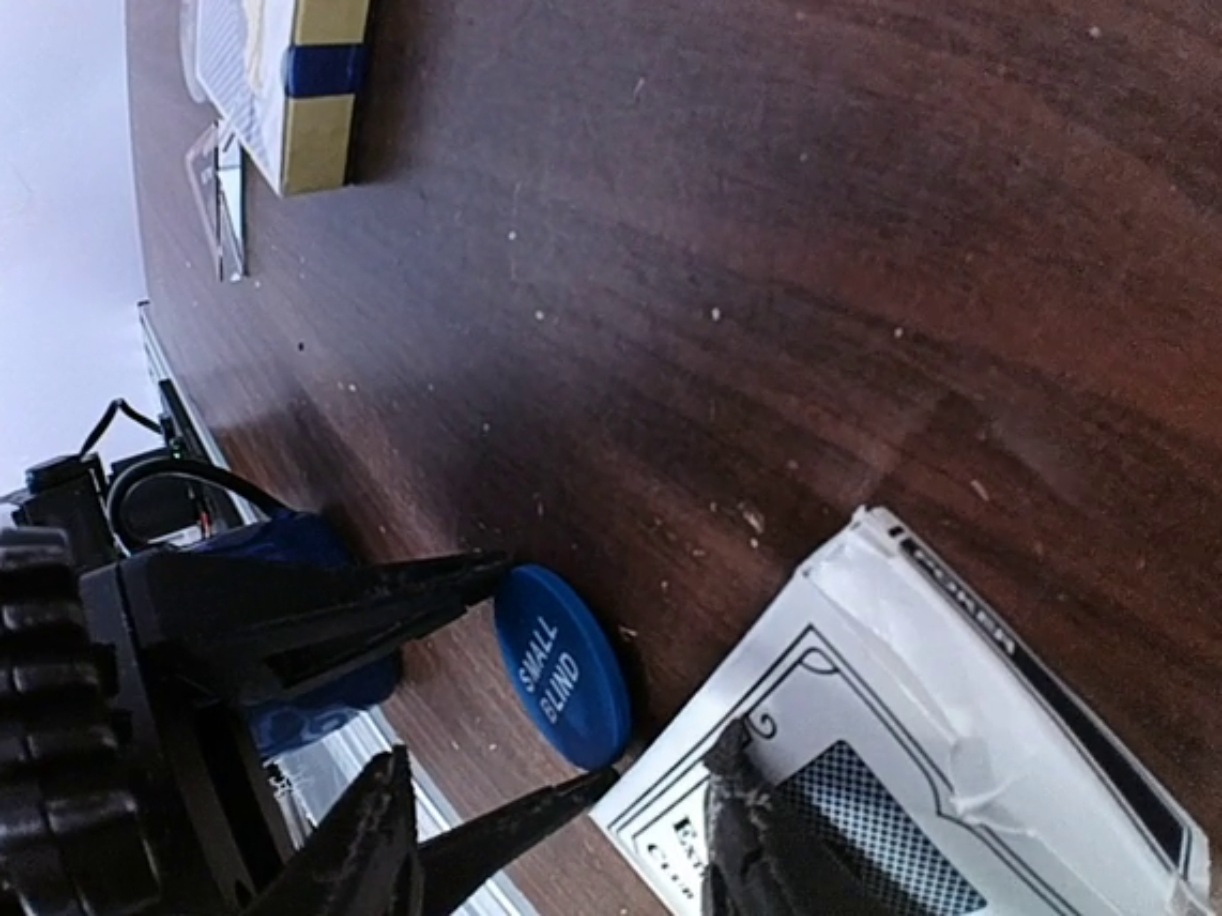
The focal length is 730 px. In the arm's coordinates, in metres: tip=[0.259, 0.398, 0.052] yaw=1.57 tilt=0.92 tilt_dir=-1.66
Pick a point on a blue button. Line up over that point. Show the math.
Blue button: pixel (559, 653)
Where the gripper would land: (659, 725)
Error right in the picture: about -0.037 m
Error up in the picture: about -0.014 m (as if seen from straight overhead; perspective puts the point's pixel above the landing spot)
Picture right, in the arm's axes = (cos(yaw), sin(yaw)) = (cos(1.57), sin(1.57)) = (0.001, 1.000)
Picture up, in the arm's axes = (-sin(yaw), cos(yaw)) = (-1.000, 0.001)
Move = error right * picture right + error up * picture up = -0.037 * (0.001, 1.000) + (-0.014) * (-1.000, 0.001) = (0.014, -0.037) m
Target = tip + move = (0.259, 0.398) + (0.014, -0.037) = (0.273, 0.361) m
Distance to move = sqrt(0.014^2 + (-0.037)^2) = 0.040 m
Lined up already (within 0.02 m)? 0.040 >= 0.02, so no
